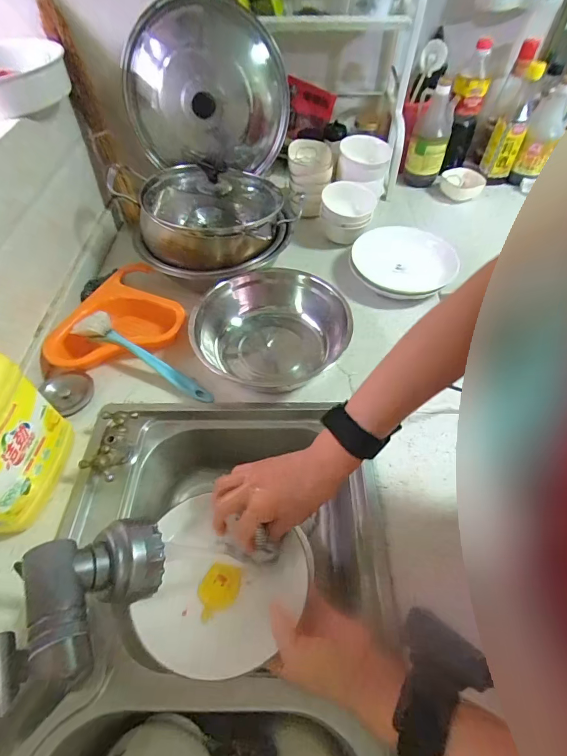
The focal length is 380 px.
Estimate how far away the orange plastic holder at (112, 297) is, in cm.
66.6
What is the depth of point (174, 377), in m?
0.59
